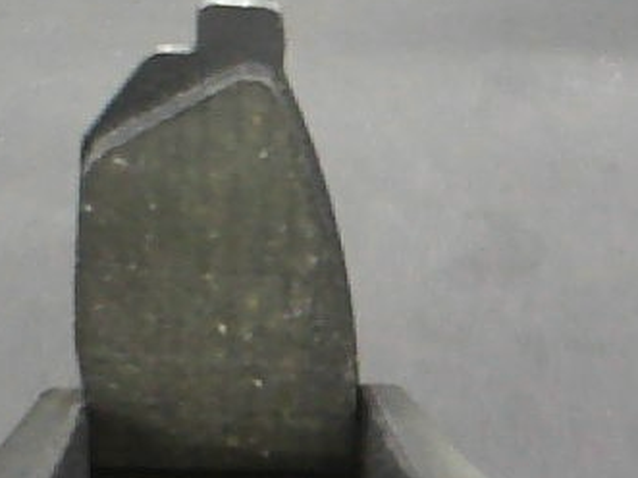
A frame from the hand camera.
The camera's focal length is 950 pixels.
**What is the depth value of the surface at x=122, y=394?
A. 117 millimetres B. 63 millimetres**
A

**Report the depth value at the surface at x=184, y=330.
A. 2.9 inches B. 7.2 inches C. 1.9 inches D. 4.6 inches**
D

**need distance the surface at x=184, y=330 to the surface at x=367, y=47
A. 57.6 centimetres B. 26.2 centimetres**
A

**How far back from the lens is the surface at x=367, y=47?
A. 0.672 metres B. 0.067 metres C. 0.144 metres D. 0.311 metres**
A

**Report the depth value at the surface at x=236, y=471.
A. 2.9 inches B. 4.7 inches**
B

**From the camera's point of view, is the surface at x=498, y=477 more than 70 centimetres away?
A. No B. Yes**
A

